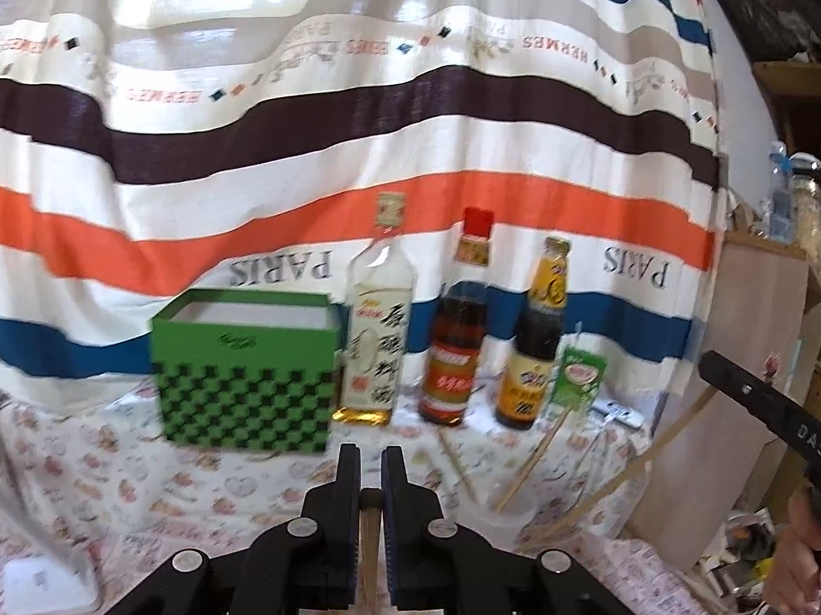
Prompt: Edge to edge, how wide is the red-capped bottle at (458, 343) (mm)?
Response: Approx. 58 mm

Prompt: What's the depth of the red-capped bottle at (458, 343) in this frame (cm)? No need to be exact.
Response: Approx. 40 cm

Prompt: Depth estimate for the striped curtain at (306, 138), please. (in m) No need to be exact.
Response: Approx. 0.31 m

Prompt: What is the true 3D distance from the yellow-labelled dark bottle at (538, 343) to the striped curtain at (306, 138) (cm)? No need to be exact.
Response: Approx. 34 cm

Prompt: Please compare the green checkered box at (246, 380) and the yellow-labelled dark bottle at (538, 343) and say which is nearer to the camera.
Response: The green checkered box

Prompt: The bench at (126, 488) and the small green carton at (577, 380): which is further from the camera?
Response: The small green carton

